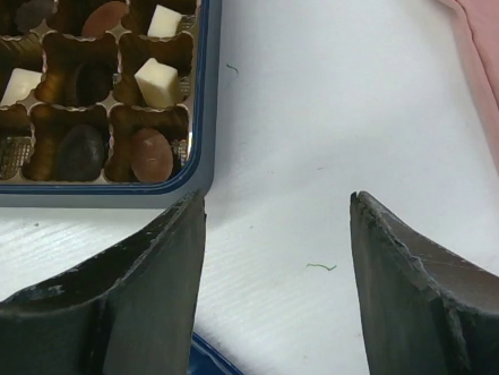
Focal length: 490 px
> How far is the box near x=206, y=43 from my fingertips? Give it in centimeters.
14.2 cm
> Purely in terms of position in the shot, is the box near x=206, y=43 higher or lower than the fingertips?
higher
